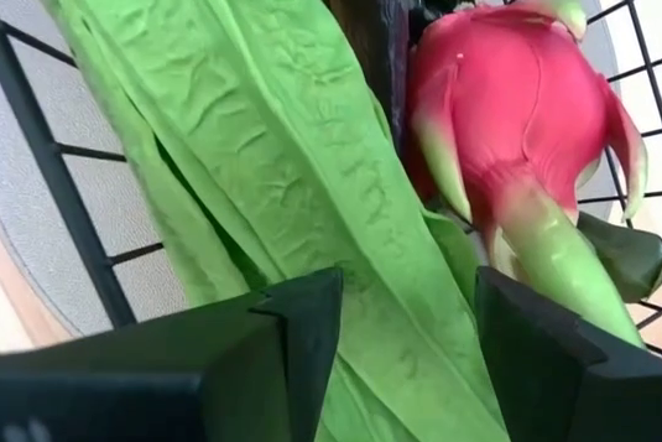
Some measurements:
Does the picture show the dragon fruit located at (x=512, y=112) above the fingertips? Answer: Yes.
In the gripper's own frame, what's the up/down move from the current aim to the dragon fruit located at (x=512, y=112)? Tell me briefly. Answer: Approximately 42 mm up.
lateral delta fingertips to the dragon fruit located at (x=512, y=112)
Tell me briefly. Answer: About 46 mm to the right, I think.
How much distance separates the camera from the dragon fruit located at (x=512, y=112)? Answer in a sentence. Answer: The camera is 150 mm from the dragon fruit located at (x=512, y=112).
